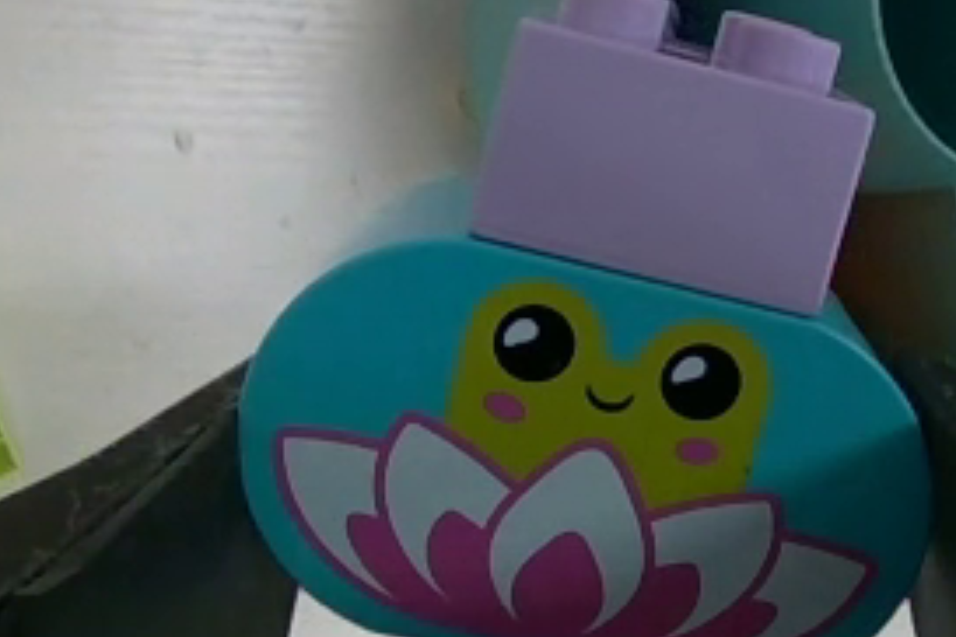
**Question:** how long is the purple brick at (653, 159) actually, not in the image
Give it in centimetres.
**Answer:** 3.1cm, roughly.

**Question:** Measure the width of the purple brick at (653, 159) from the image. Give it in centimetres.
**Answer:** About 1.9cm, judging by the image.

**Question:** What's the camera depth reading for the purple brick at (653, 159)? Give it in centimetres.
**Answer:** The purple brick at (653, 159) sits about 11.6cm away.

